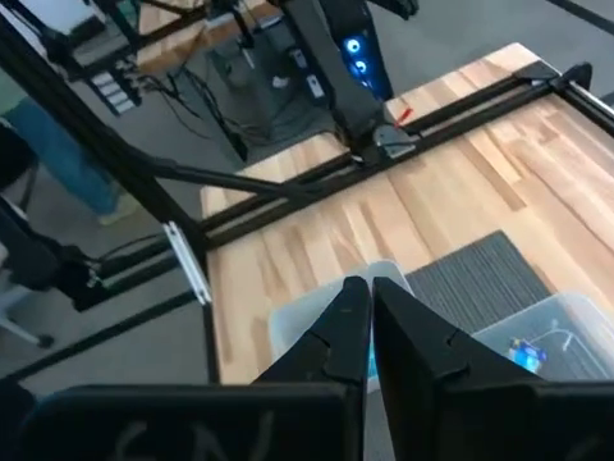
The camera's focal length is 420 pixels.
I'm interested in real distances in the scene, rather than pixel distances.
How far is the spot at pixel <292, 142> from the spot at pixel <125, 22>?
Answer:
approx. 34.1 inches
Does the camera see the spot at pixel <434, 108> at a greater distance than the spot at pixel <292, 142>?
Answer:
no
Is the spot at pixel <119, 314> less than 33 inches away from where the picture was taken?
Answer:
no
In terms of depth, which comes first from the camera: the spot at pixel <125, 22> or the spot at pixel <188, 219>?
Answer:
the spot at pixel <188, 219>
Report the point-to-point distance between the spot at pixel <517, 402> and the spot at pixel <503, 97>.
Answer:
approx. 33.5 inches
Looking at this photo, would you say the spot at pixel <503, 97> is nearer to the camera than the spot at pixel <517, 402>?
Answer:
no
